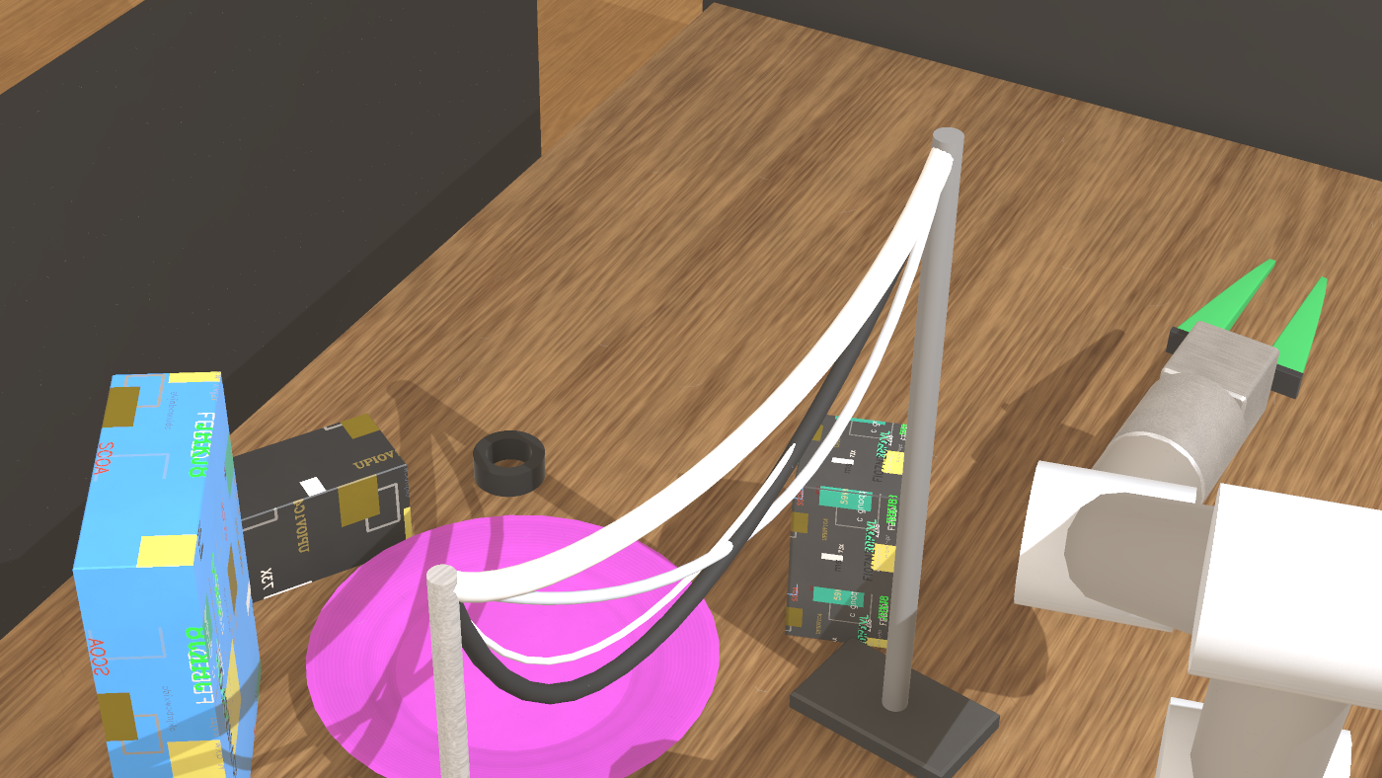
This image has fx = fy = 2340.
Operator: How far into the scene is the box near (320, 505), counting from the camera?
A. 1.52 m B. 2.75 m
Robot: A
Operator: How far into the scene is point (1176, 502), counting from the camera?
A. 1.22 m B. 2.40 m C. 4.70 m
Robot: A
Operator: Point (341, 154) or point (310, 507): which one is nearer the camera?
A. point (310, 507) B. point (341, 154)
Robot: A
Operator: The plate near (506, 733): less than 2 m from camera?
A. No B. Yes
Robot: B
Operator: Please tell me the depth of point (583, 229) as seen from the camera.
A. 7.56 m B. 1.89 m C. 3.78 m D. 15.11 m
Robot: B
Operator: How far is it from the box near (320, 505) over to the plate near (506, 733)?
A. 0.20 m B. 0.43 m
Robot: A
